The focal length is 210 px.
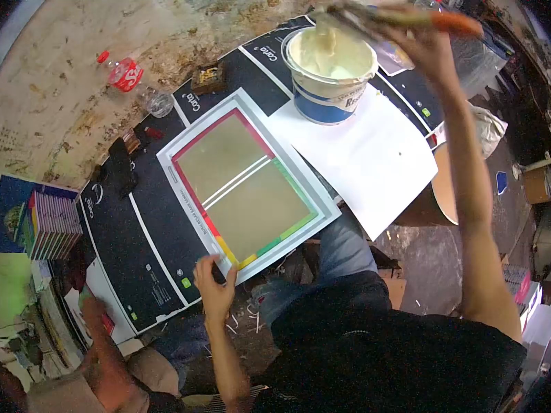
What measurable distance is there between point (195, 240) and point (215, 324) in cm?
23.6

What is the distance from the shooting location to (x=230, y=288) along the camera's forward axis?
397 mm

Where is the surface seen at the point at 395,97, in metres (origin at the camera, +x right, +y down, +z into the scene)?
(0.357, -0.322, 0.491)

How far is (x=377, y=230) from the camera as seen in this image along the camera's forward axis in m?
0.514

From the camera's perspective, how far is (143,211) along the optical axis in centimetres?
55.6

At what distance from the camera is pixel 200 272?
0.409 m

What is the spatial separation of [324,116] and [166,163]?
0.458m

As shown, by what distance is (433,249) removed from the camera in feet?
3.921

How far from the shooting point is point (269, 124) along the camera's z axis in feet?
1.719

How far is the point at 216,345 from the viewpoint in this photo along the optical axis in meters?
0.357

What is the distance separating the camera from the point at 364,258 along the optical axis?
52.8 centimetres

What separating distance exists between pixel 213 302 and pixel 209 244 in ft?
0.557

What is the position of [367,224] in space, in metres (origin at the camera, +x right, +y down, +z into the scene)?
(0.236, 0.047, 0.505)

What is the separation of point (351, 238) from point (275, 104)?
42.0 centimetres

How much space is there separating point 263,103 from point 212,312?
0.533 metres

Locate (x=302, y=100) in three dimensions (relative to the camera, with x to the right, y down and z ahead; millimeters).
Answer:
(66, -260, 468)

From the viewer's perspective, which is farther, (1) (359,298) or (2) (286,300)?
(2) (286,300)

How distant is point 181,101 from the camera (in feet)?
1.890

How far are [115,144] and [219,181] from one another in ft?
1.648
